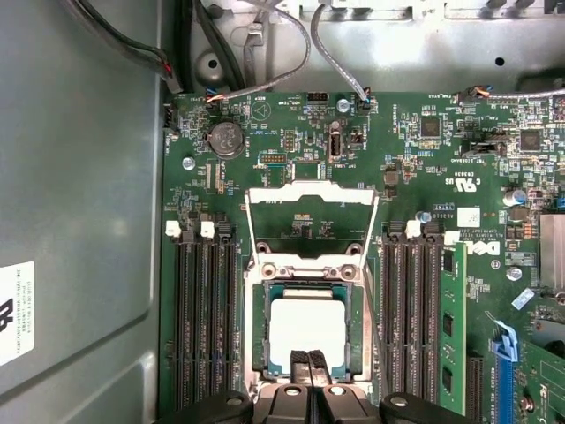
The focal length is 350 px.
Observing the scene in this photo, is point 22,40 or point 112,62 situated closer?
point 22,40

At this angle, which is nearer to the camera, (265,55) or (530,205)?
(530,205)

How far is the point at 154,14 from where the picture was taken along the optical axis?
0.207 m

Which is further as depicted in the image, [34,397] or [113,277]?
[113,277]

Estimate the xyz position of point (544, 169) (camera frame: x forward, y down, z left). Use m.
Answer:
(0.203, -0.028, -0.154)

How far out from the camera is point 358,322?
207mm

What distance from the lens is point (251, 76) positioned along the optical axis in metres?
0.230

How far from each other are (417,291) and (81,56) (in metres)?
0.204

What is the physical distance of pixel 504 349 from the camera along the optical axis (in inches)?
7.62

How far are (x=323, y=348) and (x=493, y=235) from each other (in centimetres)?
11.9

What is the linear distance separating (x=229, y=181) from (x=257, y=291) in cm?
6.9

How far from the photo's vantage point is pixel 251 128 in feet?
0.706

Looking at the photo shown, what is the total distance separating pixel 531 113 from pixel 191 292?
230 millimetres

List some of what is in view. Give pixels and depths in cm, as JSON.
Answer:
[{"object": "green motherboard", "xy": [291, 133], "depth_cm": 21.3}, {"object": "coin battery", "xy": [224, 139], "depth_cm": 20.9}]

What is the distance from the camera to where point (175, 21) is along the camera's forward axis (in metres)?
0.233

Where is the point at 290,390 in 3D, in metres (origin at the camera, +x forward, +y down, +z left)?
(0.111, 0.056, -0.003)

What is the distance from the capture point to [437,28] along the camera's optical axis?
8.80 inches

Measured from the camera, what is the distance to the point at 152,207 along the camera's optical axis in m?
0.210
